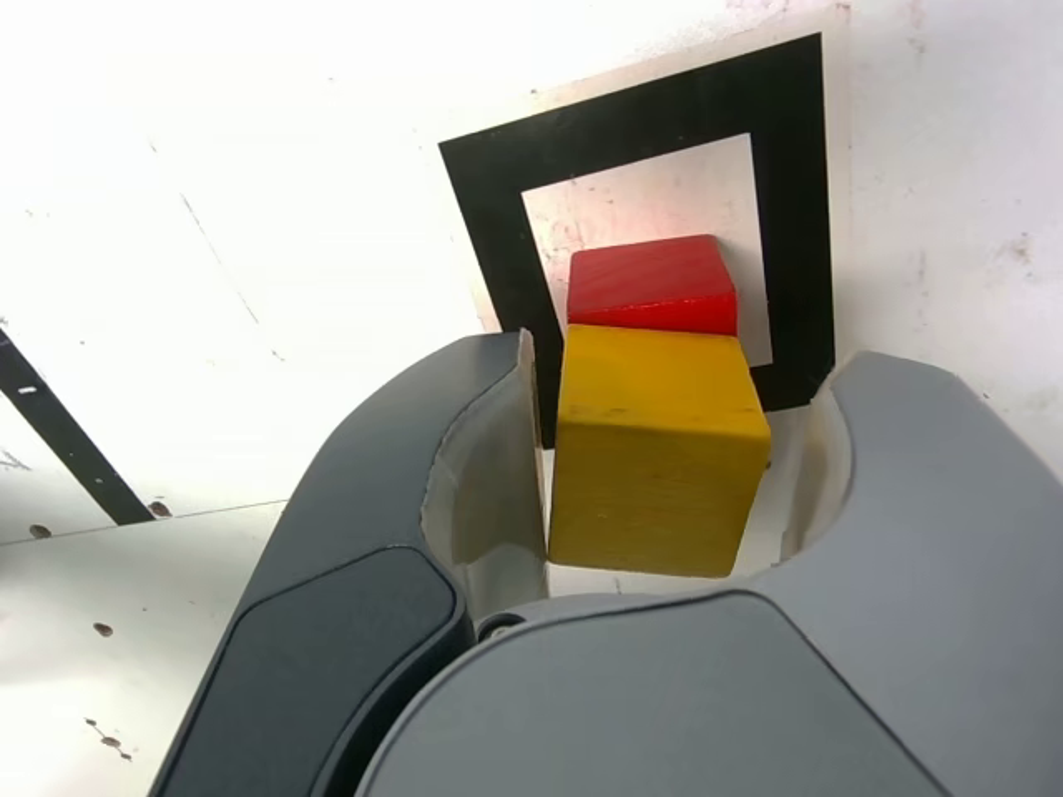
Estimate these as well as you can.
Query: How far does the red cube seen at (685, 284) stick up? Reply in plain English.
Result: The red cube seen at (685, 284) rises 4.2 cm from the tabletop.
